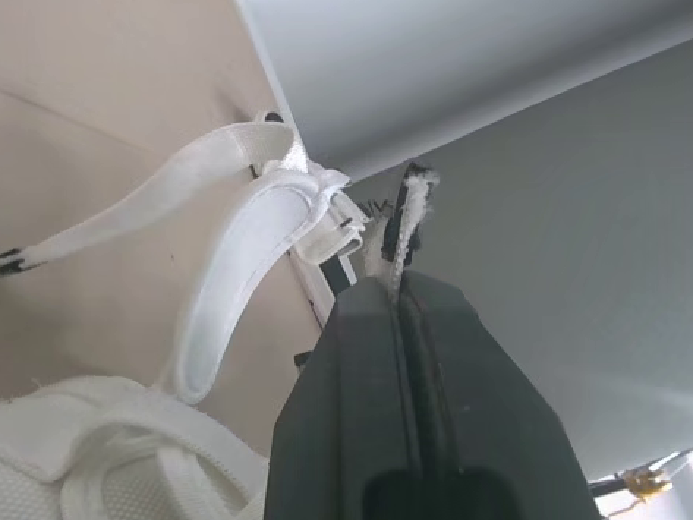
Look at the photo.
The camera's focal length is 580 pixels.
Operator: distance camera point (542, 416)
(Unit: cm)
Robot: Around 6.2 centimetres.
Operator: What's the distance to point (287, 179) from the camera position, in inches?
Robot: Around 6.5 inches.
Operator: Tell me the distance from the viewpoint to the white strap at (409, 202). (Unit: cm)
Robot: Around 8.5 centimetres.
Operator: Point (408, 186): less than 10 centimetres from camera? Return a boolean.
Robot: True
